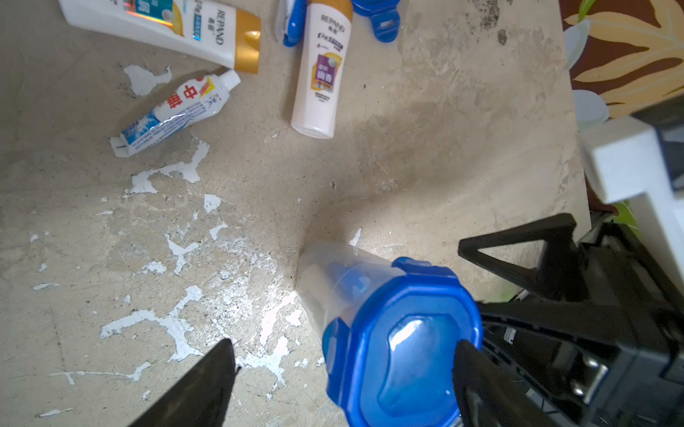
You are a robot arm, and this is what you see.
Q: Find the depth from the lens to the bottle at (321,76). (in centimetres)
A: 22 cm
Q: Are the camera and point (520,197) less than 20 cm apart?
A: No
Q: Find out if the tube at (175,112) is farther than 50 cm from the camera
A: No
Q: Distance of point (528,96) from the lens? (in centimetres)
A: 36 cm
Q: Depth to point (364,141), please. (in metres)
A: 0.27 m
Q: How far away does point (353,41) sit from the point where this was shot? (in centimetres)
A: 26 cm
